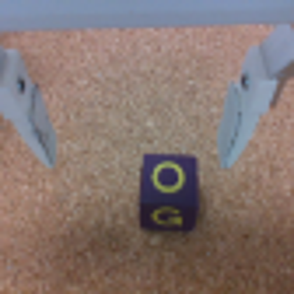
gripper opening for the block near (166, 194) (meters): 0.033
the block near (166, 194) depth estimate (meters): 0.216
